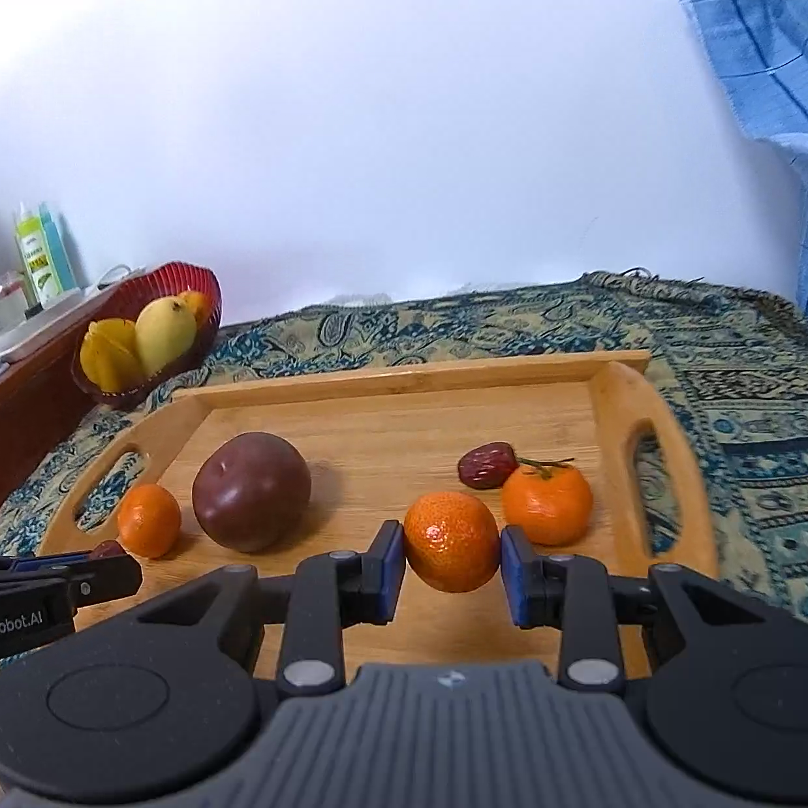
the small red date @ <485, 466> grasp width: 0.030 m
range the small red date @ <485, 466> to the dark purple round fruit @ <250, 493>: 0.115 m
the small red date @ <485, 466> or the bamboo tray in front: The small red date
